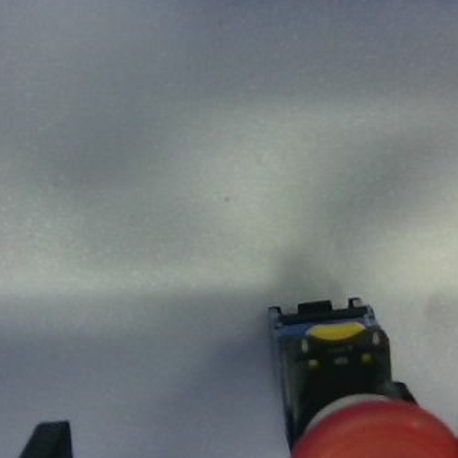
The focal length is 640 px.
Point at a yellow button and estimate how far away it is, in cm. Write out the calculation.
Position in the image: (346, 330)
Edge pixels: (308, 335), (364, 329)
Apparent span = √((364 - 308)² + (335 - 329)²) = 56 px
Real span ≈ 1.6 cm
Depth = focal length · real span / apparent span = 640 · 1.6 / 56 = 18.3 cm
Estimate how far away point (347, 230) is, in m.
0.206
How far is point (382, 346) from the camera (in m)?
0.180
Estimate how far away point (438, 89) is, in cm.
20.5
